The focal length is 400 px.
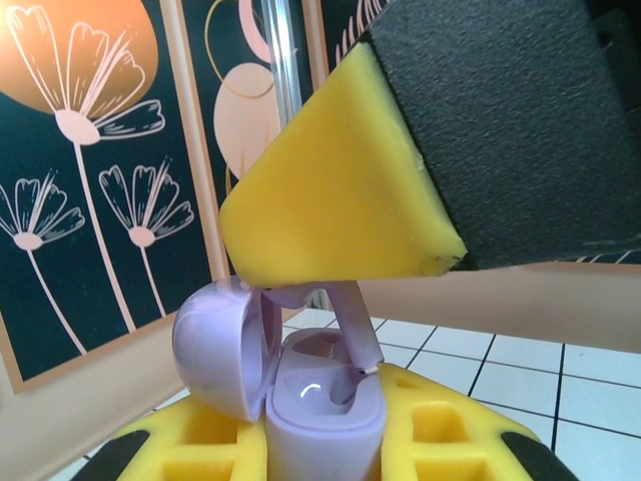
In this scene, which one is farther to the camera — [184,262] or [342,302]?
[184,262]

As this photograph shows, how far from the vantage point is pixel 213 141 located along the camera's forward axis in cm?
71.2

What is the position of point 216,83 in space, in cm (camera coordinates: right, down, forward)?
(-18.5, -28.9, 71.6)

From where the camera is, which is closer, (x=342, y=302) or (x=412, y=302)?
(x=342, y=302)

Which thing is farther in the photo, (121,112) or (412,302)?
(412,302)

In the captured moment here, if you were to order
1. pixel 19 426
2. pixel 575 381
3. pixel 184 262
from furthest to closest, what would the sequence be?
1. pixel 184 262
2. pixel 575 381
3. pixel 19 426

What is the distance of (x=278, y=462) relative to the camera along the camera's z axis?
61 millimetres

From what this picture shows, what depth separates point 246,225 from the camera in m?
0.066

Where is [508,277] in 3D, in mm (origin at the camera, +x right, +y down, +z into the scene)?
(339, 61, 705)

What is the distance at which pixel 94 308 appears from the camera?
0.543m

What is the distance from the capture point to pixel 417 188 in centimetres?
5.3

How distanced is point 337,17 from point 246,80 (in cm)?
21.3

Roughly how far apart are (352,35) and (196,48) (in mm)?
292

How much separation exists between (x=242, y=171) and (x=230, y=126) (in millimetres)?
87

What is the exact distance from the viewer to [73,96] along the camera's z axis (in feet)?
1.694

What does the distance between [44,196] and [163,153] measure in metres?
0.188

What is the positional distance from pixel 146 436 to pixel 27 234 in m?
0.530

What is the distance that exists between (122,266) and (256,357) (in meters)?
0.578

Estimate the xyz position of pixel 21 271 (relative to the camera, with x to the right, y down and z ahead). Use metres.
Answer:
(-0.358, 0.034, 0.472)

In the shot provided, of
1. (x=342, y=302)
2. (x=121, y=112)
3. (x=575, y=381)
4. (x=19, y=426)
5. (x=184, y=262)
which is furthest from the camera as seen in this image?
(x=184, y=262)

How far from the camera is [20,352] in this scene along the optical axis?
1.551 ft

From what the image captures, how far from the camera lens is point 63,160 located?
509 millimetres

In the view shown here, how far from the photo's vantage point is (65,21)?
0.508 meters
